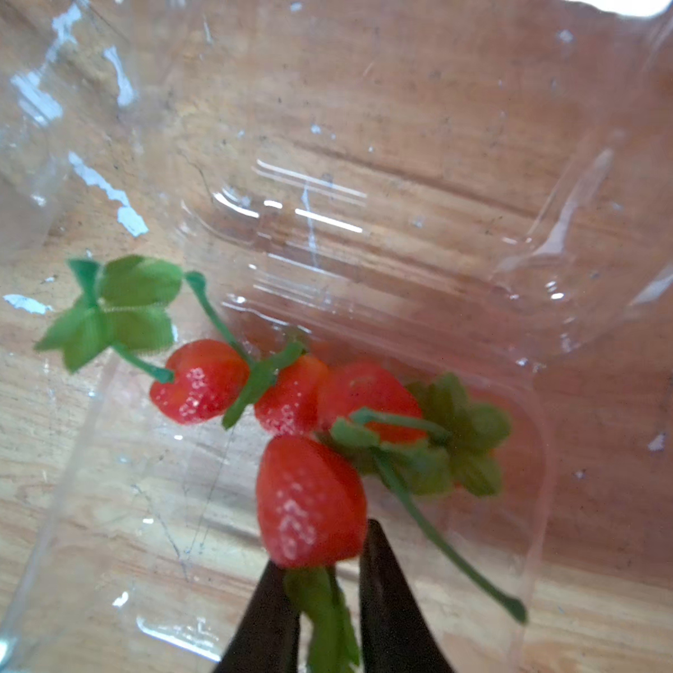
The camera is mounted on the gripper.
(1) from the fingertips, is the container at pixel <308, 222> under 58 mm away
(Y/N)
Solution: N
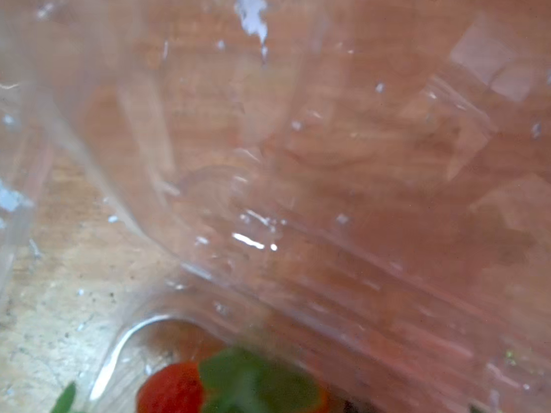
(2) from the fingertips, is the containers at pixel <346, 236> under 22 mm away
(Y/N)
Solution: N
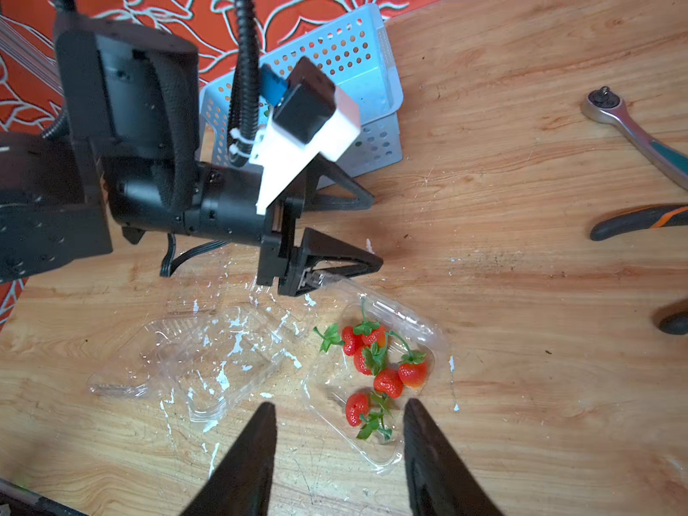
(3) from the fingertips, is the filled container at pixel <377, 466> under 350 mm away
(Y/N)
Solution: Y
